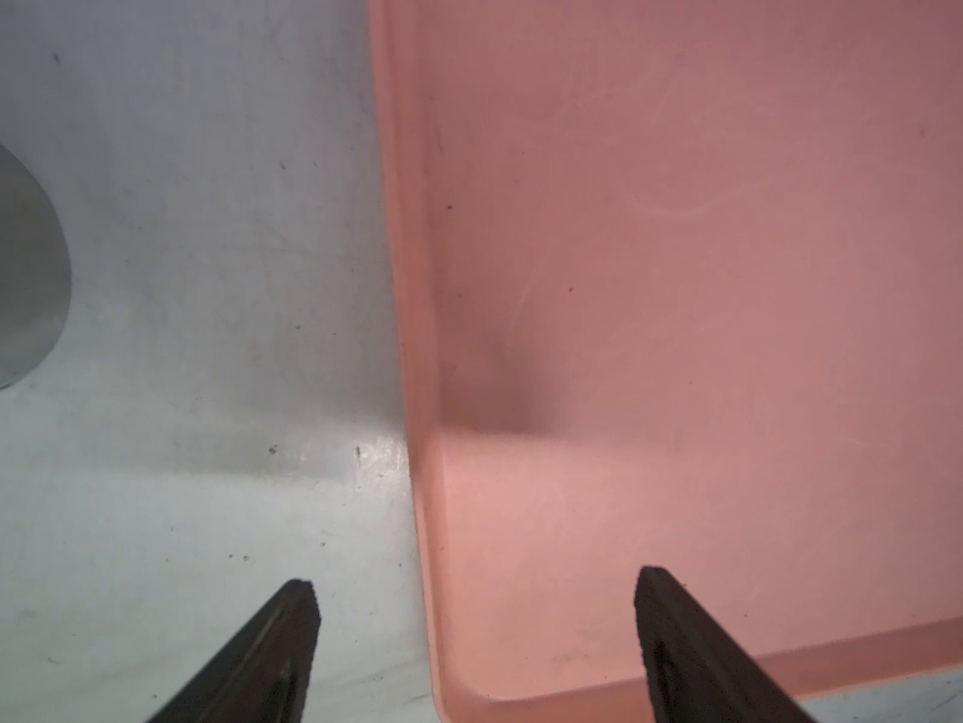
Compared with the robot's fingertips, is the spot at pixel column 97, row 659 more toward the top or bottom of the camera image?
The spot at pixel column 97, row 659 is closer to the bottom edge than the robot's fingertips.
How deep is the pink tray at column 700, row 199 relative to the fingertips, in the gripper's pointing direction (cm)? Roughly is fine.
Only counting the approach direction, the pink tray at column 700, row 199 is forward of the fingertip plane by 5 cm.
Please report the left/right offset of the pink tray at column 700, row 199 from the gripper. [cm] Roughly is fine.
The arm's lateral step to align the jaws with the pink tray at column 700, row 199 is 7 cm to the right.
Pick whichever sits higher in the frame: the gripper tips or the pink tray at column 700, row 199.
In the frame, the pink tray at column 700, row 199 appears higher than the gripper tips.
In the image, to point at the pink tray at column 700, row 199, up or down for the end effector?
In the camera picture, the jaws need to travel toward the pink tray at column 700, row 199 by going up.
